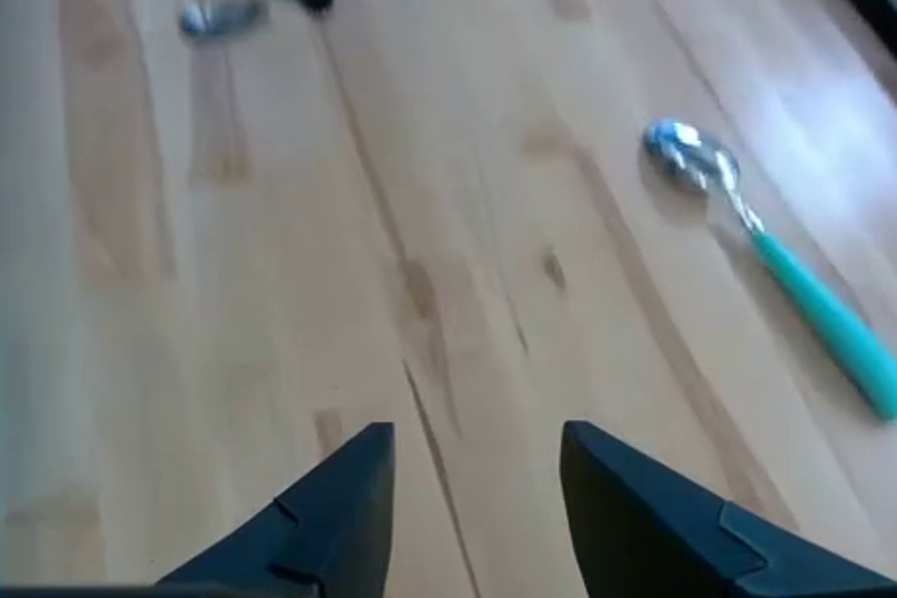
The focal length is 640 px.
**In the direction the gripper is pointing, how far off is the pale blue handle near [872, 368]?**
6.9 in

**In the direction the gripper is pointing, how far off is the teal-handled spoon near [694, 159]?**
10.0 in

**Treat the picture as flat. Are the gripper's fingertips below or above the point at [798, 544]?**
above

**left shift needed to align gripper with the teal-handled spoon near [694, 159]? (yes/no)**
no

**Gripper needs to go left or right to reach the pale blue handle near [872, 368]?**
right

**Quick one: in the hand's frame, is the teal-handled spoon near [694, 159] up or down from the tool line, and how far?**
1.3 in up

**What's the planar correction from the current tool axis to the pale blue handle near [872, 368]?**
7.5 in right; 2.1 in down

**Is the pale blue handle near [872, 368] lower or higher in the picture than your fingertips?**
higher

